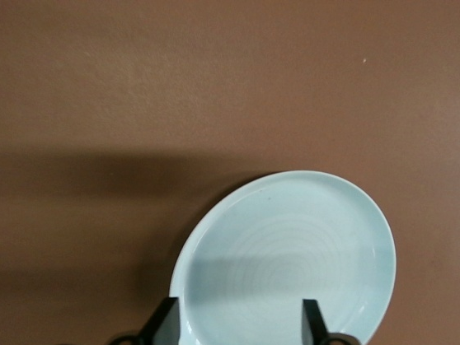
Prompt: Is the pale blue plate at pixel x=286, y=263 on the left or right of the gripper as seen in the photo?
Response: Right

